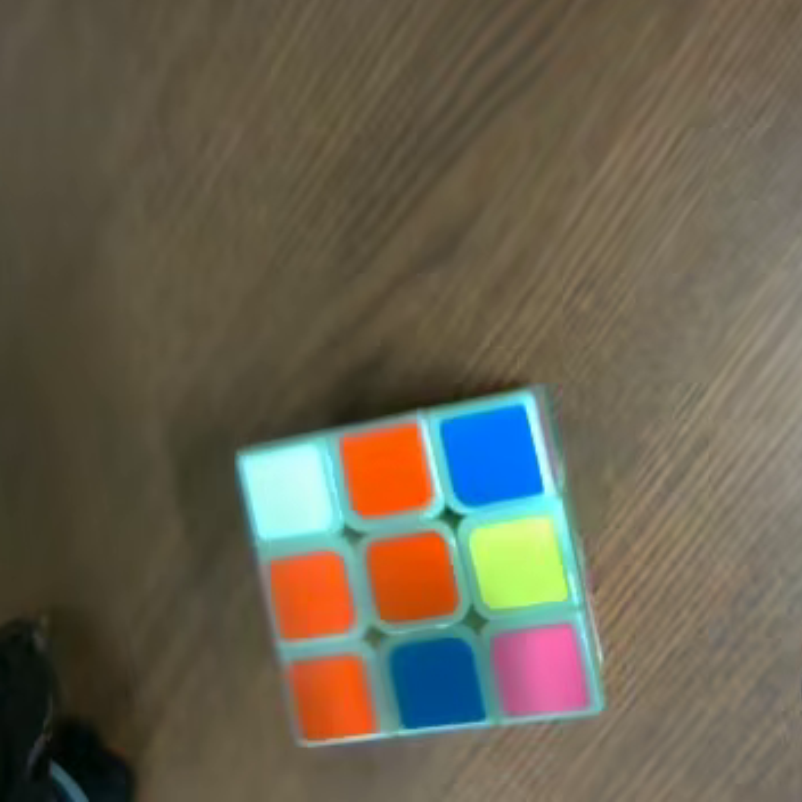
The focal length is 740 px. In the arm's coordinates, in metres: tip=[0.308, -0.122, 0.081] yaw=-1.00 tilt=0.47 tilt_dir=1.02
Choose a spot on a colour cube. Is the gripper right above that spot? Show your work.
Colour cube: pixel (420, 559)
Spot straight below the gripper: (451, 591)
Offset right in the picture ≈ -0.005 m
Offset up in the picture ≈ 0.005 m
Picture right, in the arm's axes = (cos(yaw), sin(yaw)) = (cos(-1.00), sin(-1.00)) = (0.540, -0.841)
Picture up, in the arm's axes = (-sin(yaw), cos(yaw)) = (0.841, 0.540)
Move = offset right · picture right + offset up · picture up = -0.005 · (0.540, -0.841) + 0.005 · (0.841, 0.540) = (0.002, 0.007) m
New position = tip + move = (0.308, -0.122) + (0.002, 0.007) = (0.310, -0.115) m
Distance to move = √(0.002² + 0.007²) = 0.007 m
Lined up (within 0.02 m)? 0.007 < 0.02, so yes
